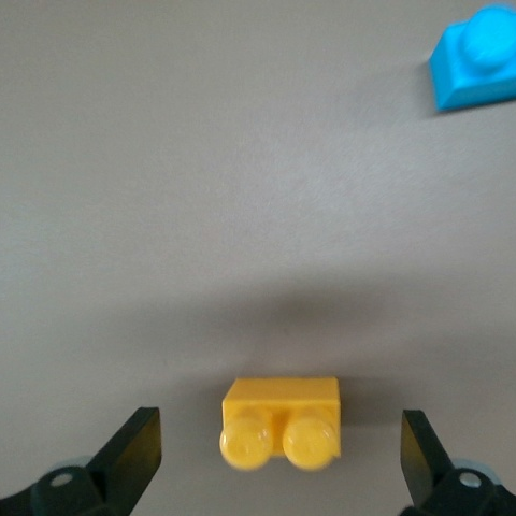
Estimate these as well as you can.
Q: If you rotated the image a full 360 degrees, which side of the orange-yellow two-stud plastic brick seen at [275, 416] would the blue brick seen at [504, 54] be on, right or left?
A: right
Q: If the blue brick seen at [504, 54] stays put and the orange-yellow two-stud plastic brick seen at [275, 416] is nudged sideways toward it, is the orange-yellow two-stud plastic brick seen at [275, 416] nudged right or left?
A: right
